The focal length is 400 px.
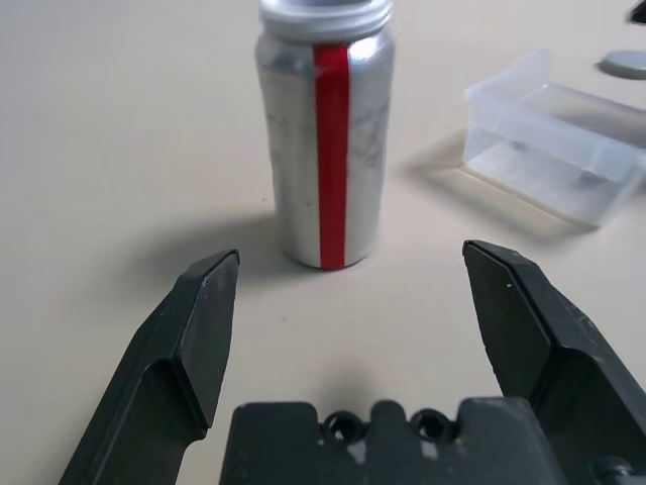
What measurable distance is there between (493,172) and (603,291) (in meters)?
0.095

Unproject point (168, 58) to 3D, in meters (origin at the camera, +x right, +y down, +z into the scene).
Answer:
(-0.156, -0.187, 0.397)

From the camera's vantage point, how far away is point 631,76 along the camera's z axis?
0.342 metres

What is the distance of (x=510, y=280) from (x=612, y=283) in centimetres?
13.3

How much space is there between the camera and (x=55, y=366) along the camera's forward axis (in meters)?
0.157

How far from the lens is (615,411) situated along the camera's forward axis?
0.215ft

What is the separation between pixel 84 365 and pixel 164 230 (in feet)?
0.263

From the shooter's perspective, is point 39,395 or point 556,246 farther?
point 556,246

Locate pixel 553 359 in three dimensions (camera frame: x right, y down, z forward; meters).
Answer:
(0.044, 0.022, 0.076)

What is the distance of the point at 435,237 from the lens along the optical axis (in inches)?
8.31

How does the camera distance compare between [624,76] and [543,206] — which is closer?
[543,206]

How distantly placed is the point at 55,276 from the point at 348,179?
15.0cm

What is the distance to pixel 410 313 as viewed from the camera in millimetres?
176

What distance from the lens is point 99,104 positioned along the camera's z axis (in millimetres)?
324

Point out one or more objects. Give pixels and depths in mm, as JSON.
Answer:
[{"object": "round grey cap", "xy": [626, 64], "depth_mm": 354}]

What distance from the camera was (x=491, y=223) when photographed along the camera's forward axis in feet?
0.718

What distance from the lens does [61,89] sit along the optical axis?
0.346 metres

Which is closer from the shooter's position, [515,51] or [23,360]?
[23,360]
